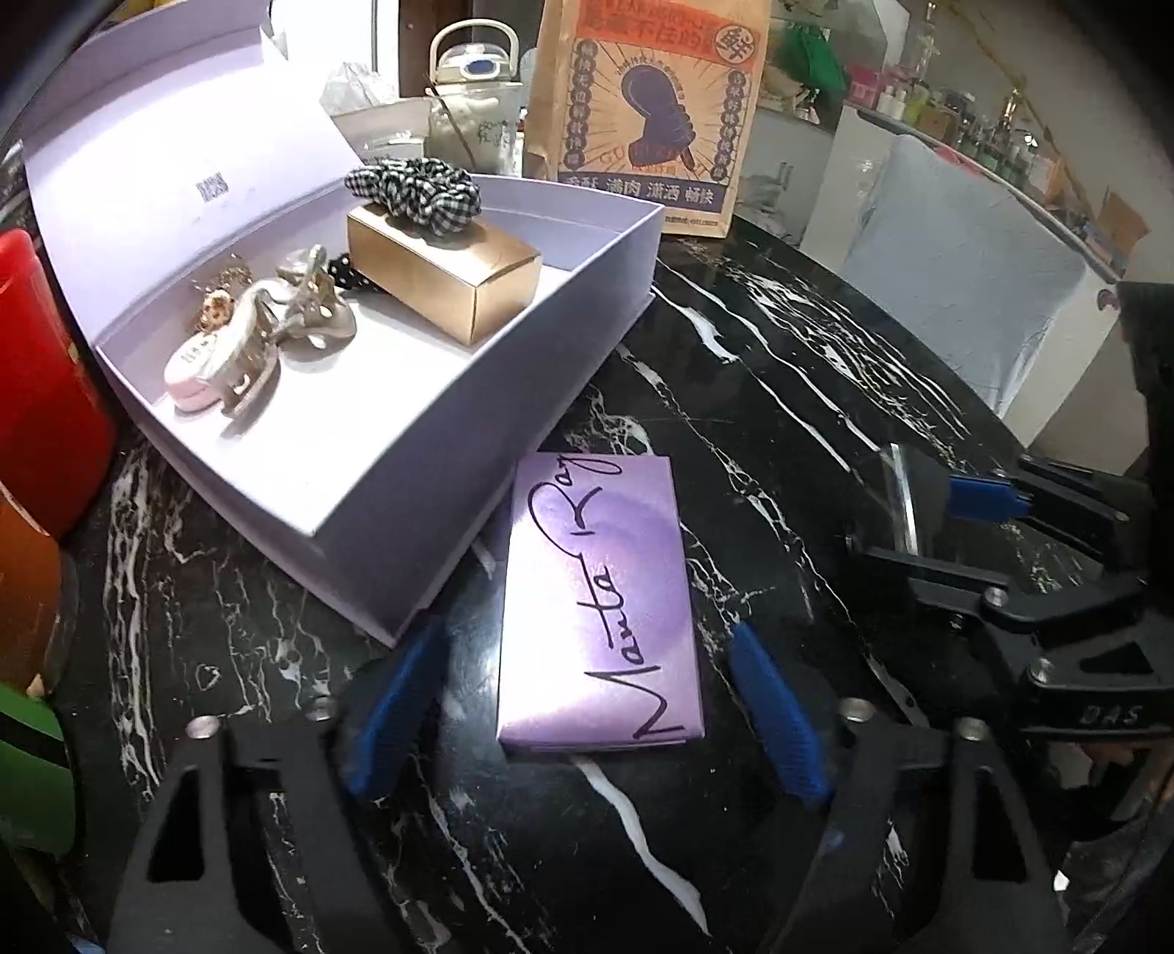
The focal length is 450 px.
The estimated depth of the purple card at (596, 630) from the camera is 11 centimetres.
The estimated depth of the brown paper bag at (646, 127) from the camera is 23 centimetres.
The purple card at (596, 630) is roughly 5 centimetres across.
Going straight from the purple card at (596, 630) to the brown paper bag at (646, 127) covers 31 centimetres.
